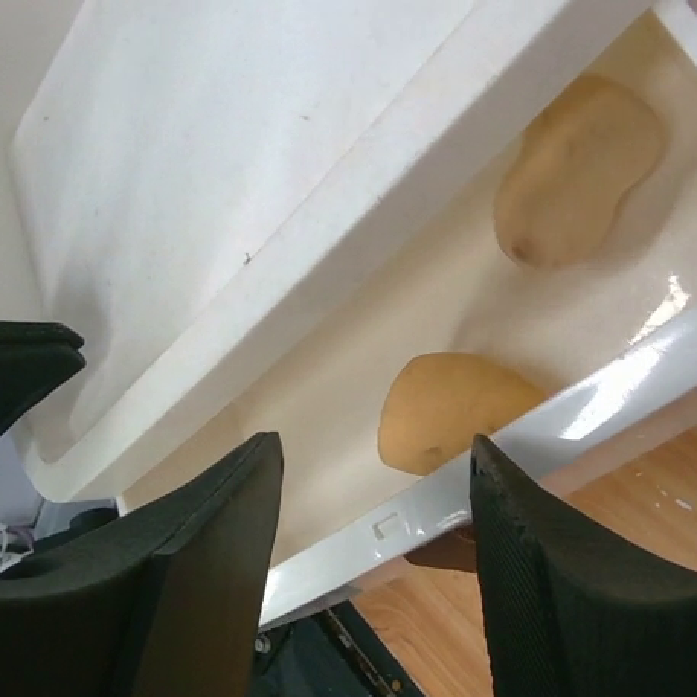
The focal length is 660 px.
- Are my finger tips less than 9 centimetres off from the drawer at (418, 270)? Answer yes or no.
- no
